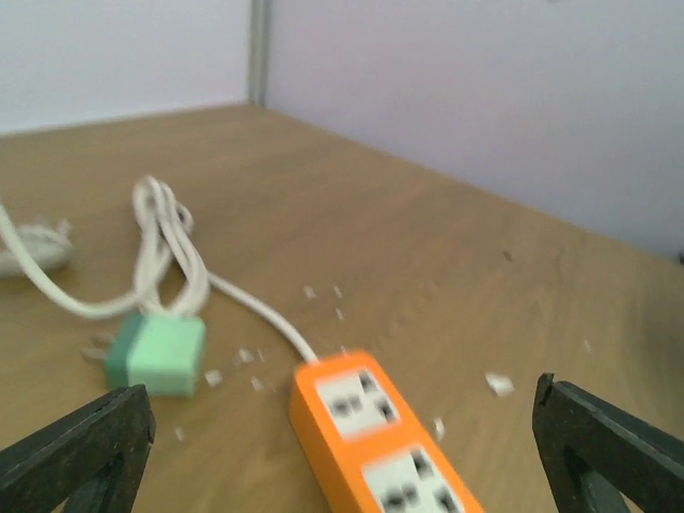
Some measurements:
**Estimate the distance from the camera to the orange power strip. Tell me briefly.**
Somewhere near 184 mm.

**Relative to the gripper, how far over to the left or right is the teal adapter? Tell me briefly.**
99 mm left, more or less.

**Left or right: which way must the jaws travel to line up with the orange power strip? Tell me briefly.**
Right, no doubt.

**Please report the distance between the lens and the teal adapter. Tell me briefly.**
Somewhere near 221 mm.

